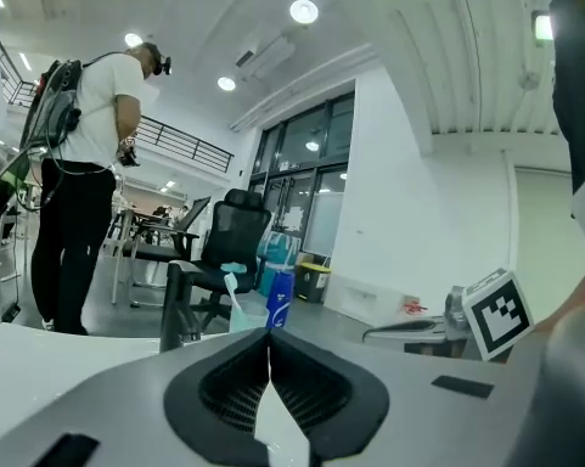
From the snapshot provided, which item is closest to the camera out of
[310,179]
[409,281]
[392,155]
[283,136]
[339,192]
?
[409,281]

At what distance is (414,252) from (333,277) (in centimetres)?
109.2

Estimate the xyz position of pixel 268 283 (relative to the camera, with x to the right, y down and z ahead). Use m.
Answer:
(-0.307, 0.658, 2.308)

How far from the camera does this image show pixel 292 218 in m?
3.989

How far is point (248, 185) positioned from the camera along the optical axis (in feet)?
17.120

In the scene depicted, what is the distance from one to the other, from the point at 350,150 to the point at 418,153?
1.084 metres

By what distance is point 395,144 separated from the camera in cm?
243.4

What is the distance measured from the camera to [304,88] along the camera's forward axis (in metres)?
3.822

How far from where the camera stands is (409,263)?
208.4cm

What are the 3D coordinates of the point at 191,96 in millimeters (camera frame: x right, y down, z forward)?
(-2900, -4227, 4286)

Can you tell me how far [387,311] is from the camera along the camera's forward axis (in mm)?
1988

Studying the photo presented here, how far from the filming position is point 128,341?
0.694ft

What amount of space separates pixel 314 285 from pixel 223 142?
530.8cm

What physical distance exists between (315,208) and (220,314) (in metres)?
2.880

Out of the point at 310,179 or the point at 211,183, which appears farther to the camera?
the point at 211,183

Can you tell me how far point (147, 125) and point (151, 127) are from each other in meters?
0.108

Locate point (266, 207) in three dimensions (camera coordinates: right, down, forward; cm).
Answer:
(-64.4, -67.5, 462.2)

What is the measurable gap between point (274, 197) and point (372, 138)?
8.486 ft

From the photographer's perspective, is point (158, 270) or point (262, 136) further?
point (262, 136)

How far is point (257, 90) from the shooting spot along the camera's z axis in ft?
14.446

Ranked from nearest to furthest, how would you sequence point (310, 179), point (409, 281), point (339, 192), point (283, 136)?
point (409, 281)
point (339, 192)
point (310, 179)
point (283, 136)

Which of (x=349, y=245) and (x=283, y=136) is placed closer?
(x=349, y=245)

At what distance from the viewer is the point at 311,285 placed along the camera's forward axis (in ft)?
8.026
